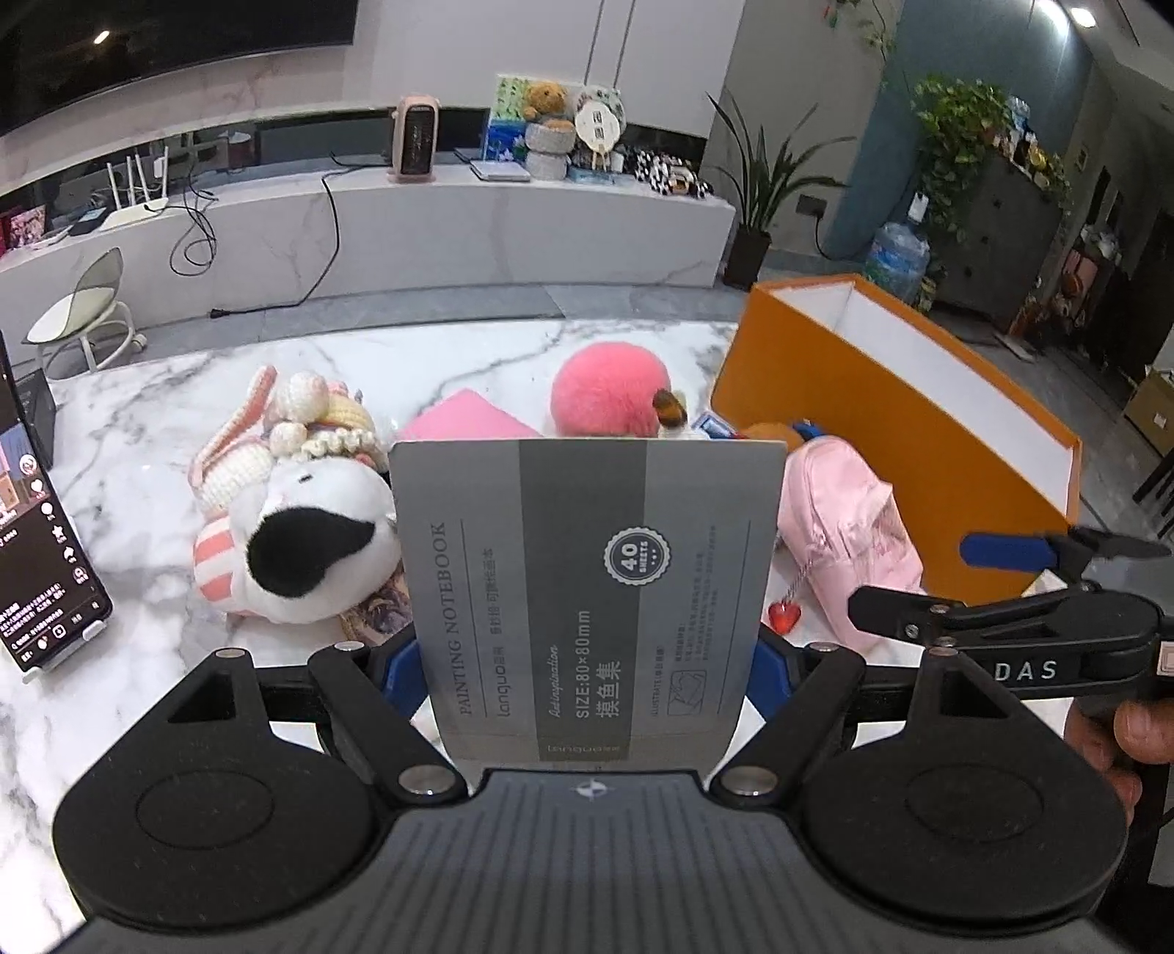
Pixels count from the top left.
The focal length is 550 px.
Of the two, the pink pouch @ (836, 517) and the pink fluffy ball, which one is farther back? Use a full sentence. Between the pink fluffy ball and the pink pouch @ (836, 517), the one that lies farther from the camera is the pink fluffy ball.
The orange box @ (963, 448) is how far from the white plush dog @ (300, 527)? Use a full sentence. The actual distance between the white plush dog @ (300, 527) and the orange box @ (963, 448) is close to 37.2cm.
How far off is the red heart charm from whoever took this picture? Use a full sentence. The camera is separated from the red heart charm by 29.9cm.
